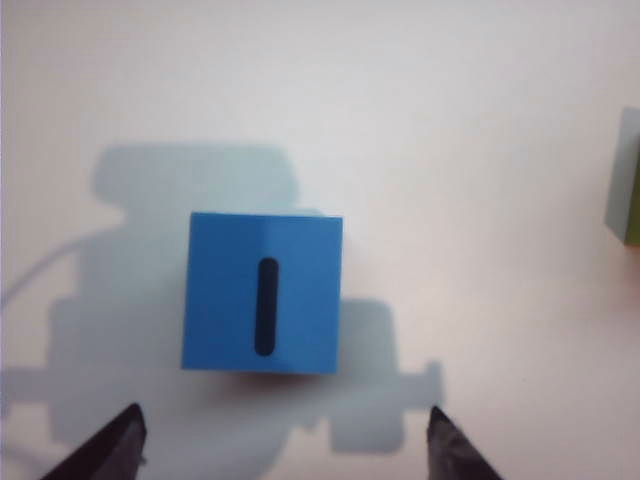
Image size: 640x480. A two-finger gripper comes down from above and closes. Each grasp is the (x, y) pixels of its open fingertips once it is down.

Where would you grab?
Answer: [[183, 285], [368, 290]]

